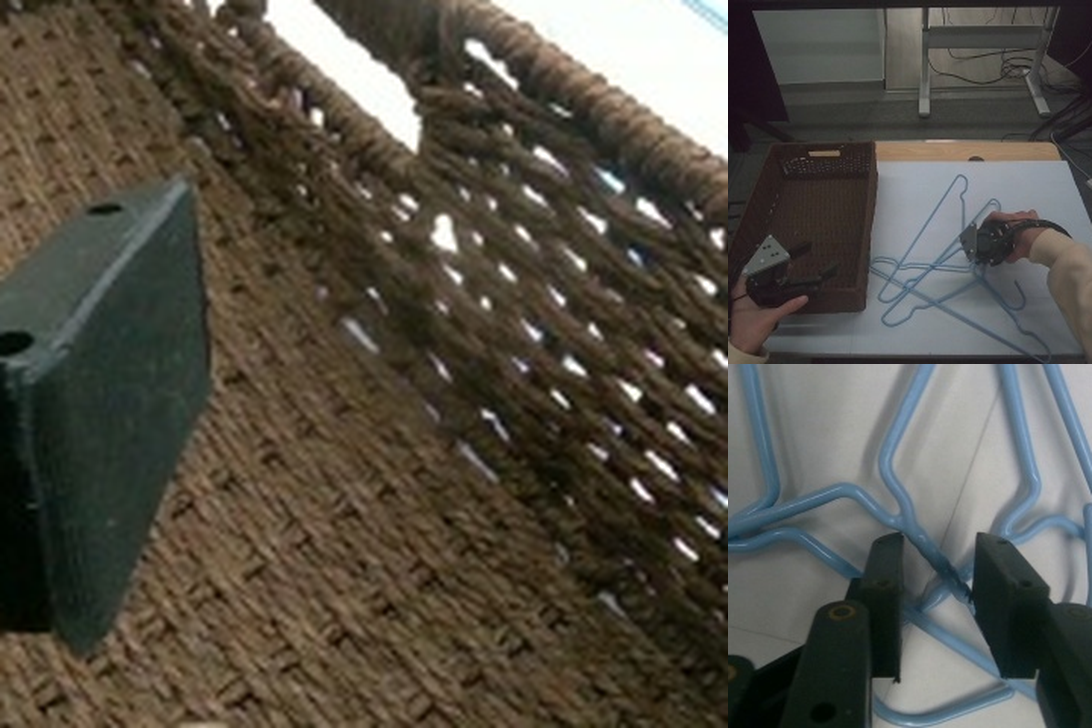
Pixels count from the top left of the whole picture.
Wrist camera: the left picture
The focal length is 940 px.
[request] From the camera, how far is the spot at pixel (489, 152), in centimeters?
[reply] 19.8cm
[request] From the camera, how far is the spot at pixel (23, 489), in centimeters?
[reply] 7.8cm
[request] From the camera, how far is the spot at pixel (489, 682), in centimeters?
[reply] 21.0cm
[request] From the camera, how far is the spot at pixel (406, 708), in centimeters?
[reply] 20.6cm
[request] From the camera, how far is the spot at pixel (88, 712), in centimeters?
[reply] 20.6cm
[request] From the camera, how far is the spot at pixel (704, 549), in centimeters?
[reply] 18.6cm
